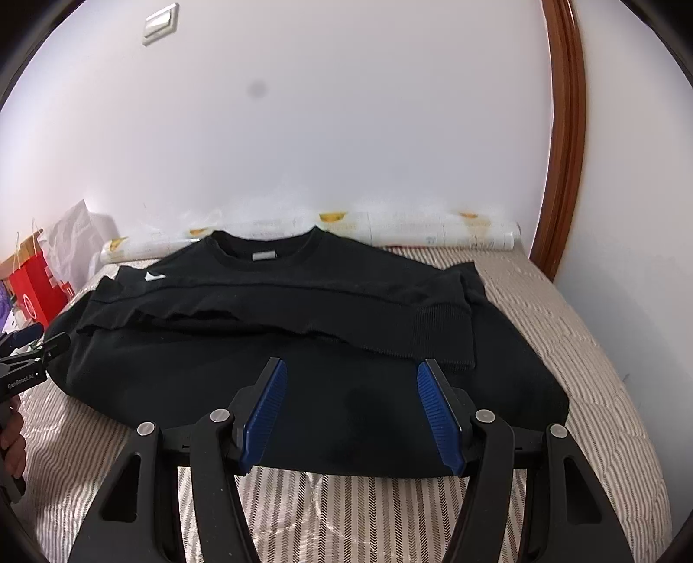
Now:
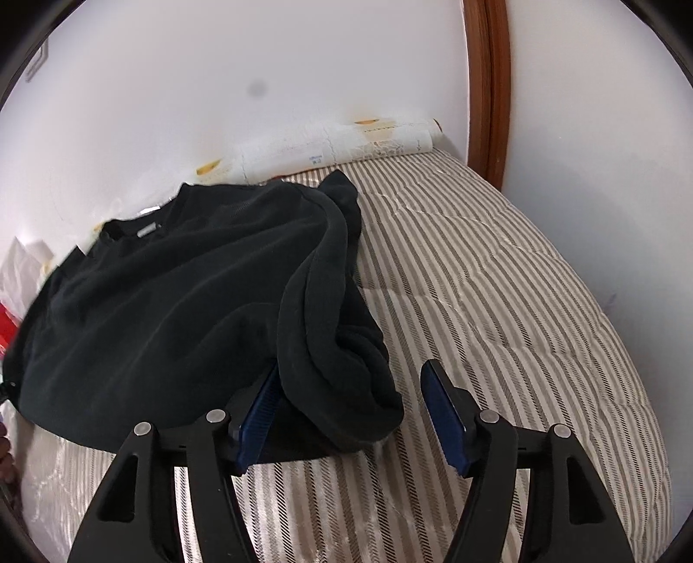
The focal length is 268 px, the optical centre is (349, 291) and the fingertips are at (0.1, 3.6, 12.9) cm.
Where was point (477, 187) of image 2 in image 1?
[546, 287]
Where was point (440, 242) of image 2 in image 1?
[528, 329]
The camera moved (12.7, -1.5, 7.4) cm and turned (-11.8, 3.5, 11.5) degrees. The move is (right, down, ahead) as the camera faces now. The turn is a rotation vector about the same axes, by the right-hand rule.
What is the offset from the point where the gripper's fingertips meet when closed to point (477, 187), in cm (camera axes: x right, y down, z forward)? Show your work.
In image 1: (546, 287)
Lens distortion: too large to triangulate
Depth ≈ 27.0 cm
Right of the camera ≈ 15.0 cm
Down from the camera ≈ -12.2 cm
Offset = (right, down, depth) - fingertips = (15.0, -12.2, 27.0) - (0.1, 3.6, 12.9) = (14.9, -15.8, 14.1) cm
If I closed now, would that point be between the fingertips? no
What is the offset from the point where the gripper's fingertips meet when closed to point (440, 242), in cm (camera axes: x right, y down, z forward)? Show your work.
In image 1: (528, 329)
Lens distortion: too large to triangulate
Depth ≈ 21.0 cm
Right of the camera ≈ 7.5 cm
Down from the camera ≈ -4.1 cm
Offset = (right, down, depth) - fingertips = (7.5, -4.1, 21.0) - (0.1, 3.6, 12.9) = (7.4, -7.7, 8.1) cm
If I closed now, would that point be between the fingertips? no
